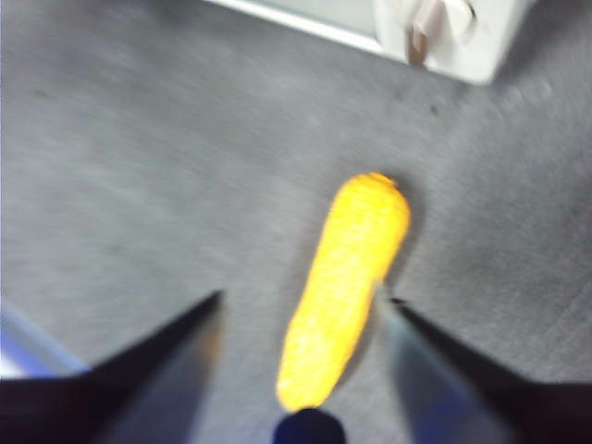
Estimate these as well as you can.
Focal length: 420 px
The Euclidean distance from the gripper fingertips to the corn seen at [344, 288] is 0.090 m.
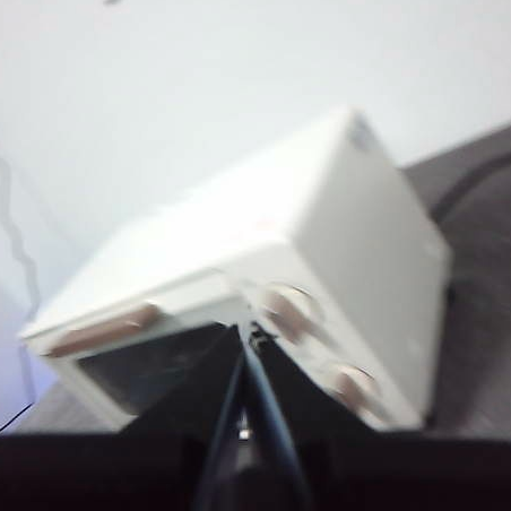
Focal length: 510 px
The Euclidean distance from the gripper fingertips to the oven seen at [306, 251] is 0.189 m.
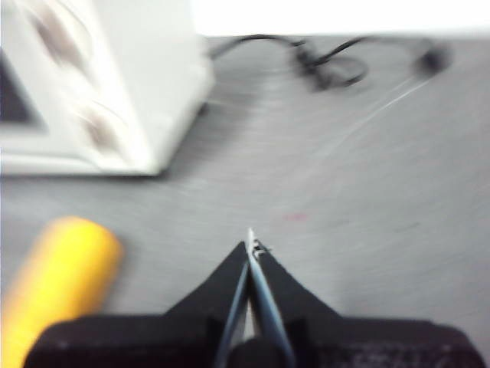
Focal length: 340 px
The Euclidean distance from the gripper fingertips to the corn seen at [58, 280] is 0.173 m.
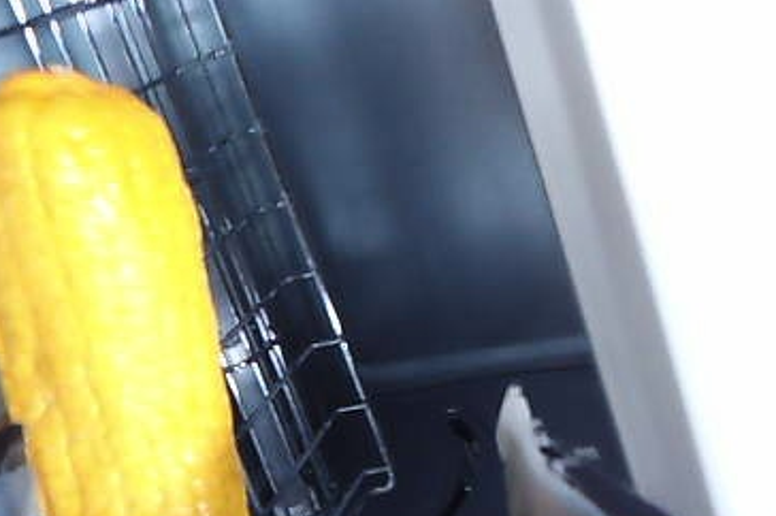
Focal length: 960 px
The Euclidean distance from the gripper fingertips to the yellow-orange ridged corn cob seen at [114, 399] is 0.045 m.
